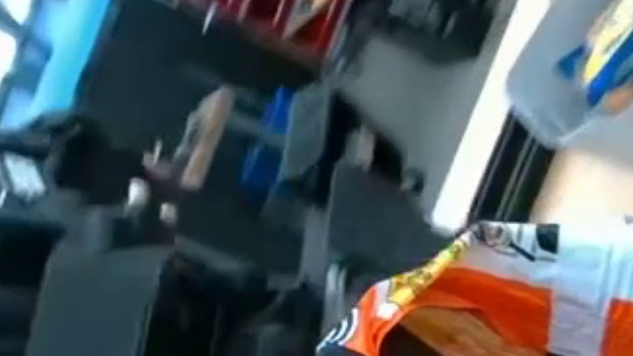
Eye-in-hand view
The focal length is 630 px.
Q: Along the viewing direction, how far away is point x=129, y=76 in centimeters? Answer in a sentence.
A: It's about 426 centimeters away.
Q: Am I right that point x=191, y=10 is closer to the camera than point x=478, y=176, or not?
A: No
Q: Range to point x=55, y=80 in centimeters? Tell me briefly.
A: 423 centimeters from the camera.
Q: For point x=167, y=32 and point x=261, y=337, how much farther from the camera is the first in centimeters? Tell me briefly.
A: About 409 centimeters.
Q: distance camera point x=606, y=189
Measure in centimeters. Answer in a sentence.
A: The camera is 50 centimeters from point x=606, y=189.
